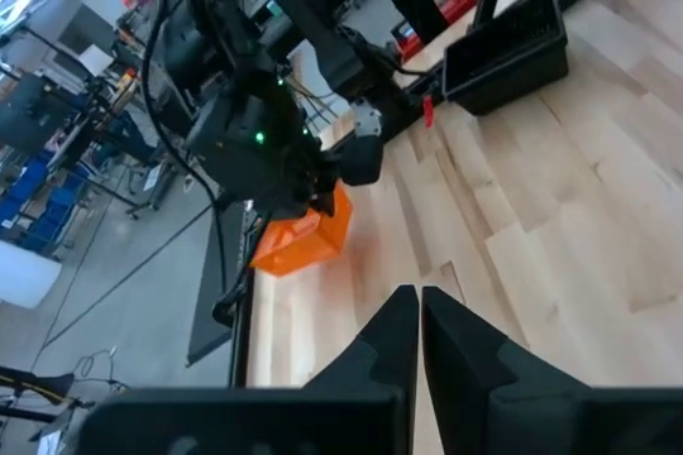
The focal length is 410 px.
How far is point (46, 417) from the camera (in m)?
2.91
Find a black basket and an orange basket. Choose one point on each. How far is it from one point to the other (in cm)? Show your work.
Black basket: pixel (502, 48), depth ≈ 57.2 cm
Orange basket: pixel (304, 242), depth ≈ 55.5 cm
Gap in the image plane ≈ 38.6 cm
Depth gap = 57.2 - 55.5 = 1.7 cm
Total distance = √(gap in the image plane² + depth gap²) = √(38.6² + 1.7²) = 38.6 cm
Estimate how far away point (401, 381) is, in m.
0.06
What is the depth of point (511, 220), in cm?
45.0
